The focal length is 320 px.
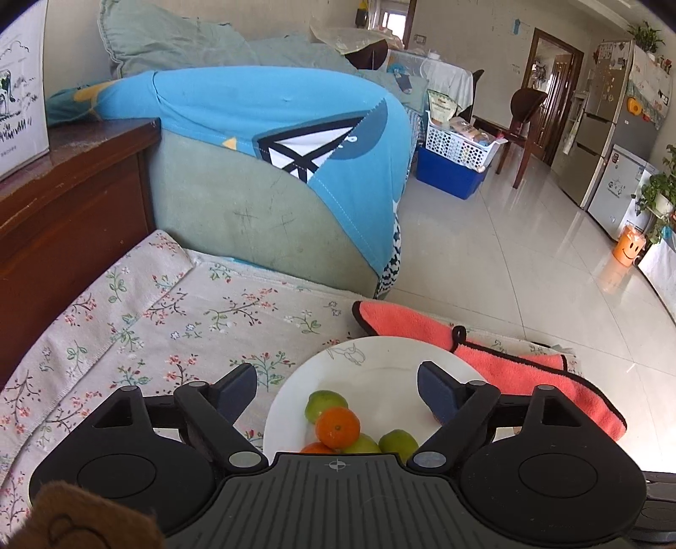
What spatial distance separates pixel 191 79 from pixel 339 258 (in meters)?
0.28

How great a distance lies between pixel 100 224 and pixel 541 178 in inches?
141.63

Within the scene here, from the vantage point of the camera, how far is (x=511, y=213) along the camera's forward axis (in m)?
1.61

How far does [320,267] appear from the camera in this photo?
1.222 ft

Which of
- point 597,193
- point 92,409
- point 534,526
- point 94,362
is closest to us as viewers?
point 534,526

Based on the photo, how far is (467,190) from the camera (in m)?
1.55

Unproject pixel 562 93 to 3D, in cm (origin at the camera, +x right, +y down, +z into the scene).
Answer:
(325.9, -288.9, 302.1)

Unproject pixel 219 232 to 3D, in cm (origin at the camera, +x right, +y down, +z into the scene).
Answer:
(-15.1, -7.6, 37.4)

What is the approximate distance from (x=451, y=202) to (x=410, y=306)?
0.92 metres

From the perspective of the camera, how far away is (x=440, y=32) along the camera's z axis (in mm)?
3113

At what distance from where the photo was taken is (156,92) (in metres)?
0.27

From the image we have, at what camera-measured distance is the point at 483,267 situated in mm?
1091

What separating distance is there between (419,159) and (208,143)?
1544mm

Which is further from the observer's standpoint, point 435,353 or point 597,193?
point 597,193

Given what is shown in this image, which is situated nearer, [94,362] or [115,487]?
[115,487]

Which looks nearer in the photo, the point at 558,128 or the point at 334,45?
the point at 334,45

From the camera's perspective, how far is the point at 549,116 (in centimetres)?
347.6

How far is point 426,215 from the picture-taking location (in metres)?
1.36

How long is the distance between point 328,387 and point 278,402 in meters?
0.04

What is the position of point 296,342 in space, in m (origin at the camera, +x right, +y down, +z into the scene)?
(-0.042, 0.050, 0.309)

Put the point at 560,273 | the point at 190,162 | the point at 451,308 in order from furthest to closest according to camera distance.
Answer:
the point at 560,273 > the point at 451,308 > the point at 190,162

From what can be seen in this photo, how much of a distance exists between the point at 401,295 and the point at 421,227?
0.48 meters

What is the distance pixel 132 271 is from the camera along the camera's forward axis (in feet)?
0.97
